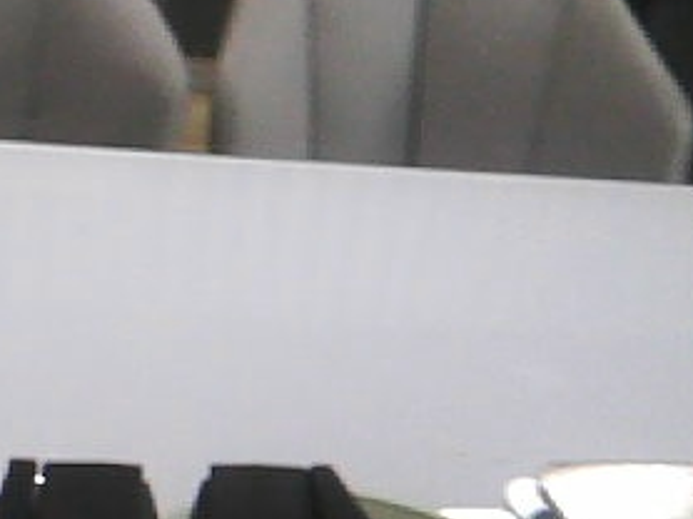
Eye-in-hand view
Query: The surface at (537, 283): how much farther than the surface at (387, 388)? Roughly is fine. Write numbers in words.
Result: seventeen centimetres
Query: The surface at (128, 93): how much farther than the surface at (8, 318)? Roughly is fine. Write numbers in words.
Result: forty-four centimetres
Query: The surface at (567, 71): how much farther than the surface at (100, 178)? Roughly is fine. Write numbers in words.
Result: forty-two centimetres
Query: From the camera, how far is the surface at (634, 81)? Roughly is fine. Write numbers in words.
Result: one hundred twenty-four centimetres
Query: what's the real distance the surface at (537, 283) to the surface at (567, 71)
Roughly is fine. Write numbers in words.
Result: forty-nine centimetres
